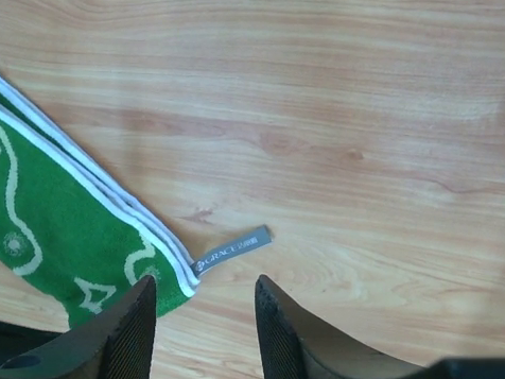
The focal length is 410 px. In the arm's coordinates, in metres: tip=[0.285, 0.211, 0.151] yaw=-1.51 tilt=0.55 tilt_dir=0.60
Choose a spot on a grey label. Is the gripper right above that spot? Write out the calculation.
Grey label: pixel (257, 238)
Going straight down, the gripper lands at: (271, 184)
Error right in the picture ~ -0.008 m
Error up in the picture ~ -0.040 m
Picture right, in the arm's axes = (cos(yaw), sin(yaw)) = (cos(-1.51), sin(-1.51)) = (0.061, -0.998)
Picture up, in the arm's axes = (-sin(yaw), cos(yaw)) = (0.998, 0.061)
Move = error right * picture right + error up * picture up = -0.008 * (0.061, -0.998) + (-0.040) * (0.998, 0.061) = (-0.040, 0.006) m
New position = tip + move = (0.285, 0.211) + (-0.040, 0.006) = (0.245, 0.217) m
Length of the move = sqrt((-0.040)**2 + 0.006**2) = 0.040 m
Lined up (within 0.02 m)? 0.040 >= 0.02, so no
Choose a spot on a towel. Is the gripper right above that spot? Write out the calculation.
Towel: pixel (4, 173)
Going straight down, the gripper lands at: (271, 184)
Error right in the picture ~ -0.205 m
Error up in the picture ~ -0.005 m, after correcting for the viewing angle (in raw pixels, the point is above the landing spot)
Picture right, in the arm's axes = (cos(yaw), sin(yaw)) = (cos(-1.51), sin(-1.51)) = (0.061, -0.998)
Picture up, in the arm's axes = (-sin(yaw), cos(yaw)) = (0.998, 0.061)
Move = error right * picture right + error up * picture up = -0.205 * (0.061, -0.998) + (-0.005) * (0.998, 0.061) = (-0.017, 0.204) m
New position = tip + move = (0.285, 0.211) + (-0.017, 0.204) = (0.268, 0.415) m
Length of the move = sqrt((-0.017)**2 + 0.204**2) = 0.205 m
Lined up (within 0.02 m)? 0.205 >= 0.02, so no
